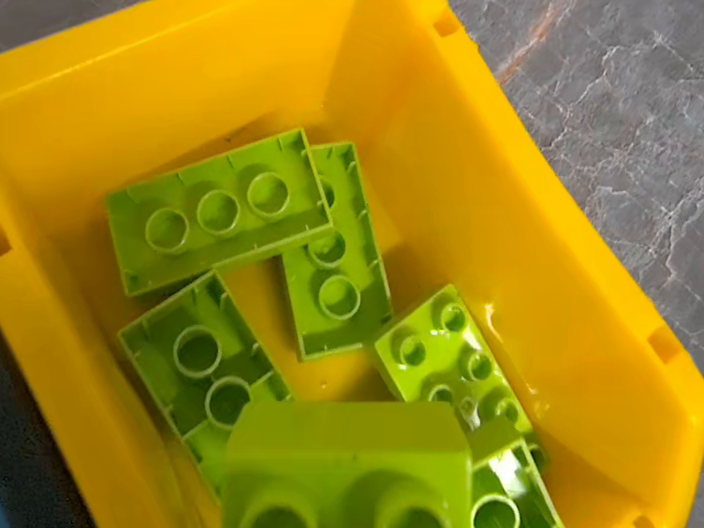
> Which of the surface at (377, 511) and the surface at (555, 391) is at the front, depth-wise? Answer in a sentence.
The surface at (377, 511) is the nearer one.
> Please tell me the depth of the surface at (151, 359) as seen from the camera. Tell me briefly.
Somewhere near 172 millimeters.
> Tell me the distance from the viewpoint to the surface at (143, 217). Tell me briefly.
Looks like 187 millimeters.
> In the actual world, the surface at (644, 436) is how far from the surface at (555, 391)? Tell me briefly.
roughly 30 millimeters
